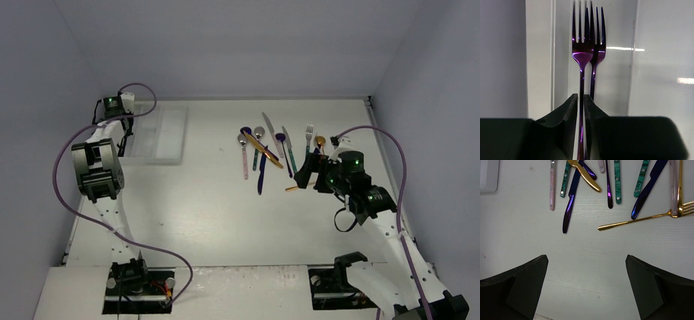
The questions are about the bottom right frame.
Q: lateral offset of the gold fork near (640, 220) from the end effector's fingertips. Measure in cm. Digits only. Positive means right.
11.8

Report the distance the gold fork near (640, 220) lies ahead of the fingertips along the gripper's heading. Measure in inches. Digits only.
5.4

